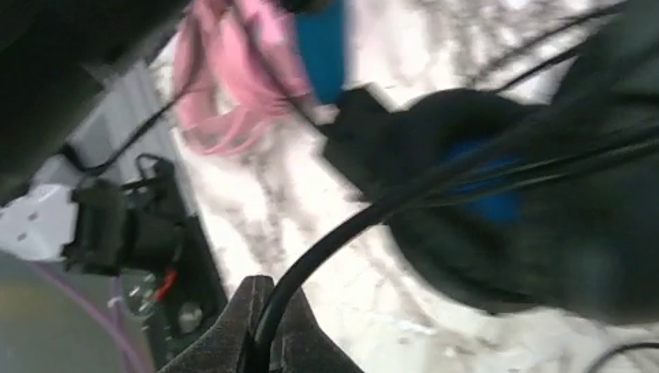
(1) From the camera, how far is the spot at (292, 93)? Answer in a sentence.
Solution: That's 52.4 cm.
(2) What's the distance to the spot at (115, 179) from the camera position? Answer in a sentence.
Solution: It's about 73.4 cm away.
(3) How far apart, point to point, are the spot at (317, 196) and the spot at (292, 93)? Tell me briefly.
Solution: About 9.2 cm apart.
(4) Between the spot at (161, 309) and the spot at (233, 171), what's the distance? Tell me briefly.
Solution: Estimated: 16.9 cm.
